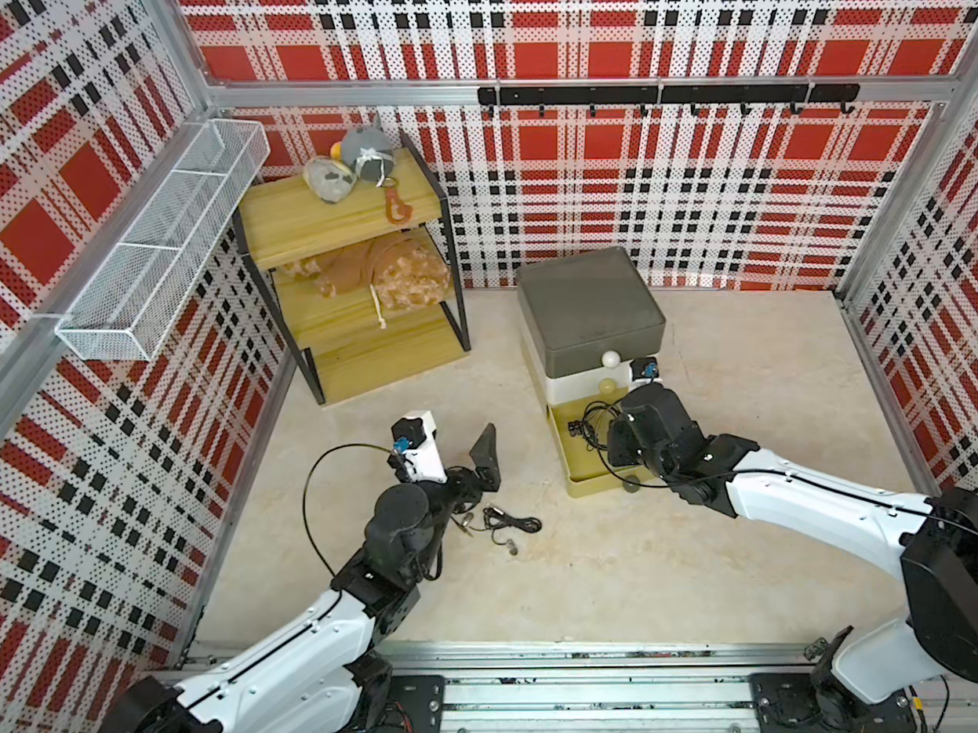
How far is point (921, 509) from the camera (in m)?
0.475
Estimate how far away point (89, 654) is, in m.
0.695
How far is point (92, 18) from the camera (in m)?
0.712
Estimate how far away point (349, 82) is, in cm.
91.1
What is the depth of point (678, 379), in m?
1.099
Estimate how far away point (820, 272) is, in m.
1.244
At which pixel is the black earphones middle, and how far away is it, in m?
(494, 518), 0.910 m
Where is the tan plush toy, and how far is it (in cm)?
(406, 270), 90.0 cm
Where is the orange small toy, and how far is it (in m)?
(398, 212), 0.872 m
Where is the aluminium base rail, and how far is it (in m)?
(551, 719), 0.745 m
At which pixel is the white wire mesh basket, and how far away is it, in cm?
(128, 306), 70.1 cm
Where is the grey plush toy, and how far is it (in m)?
(369, 149), 0.873 m
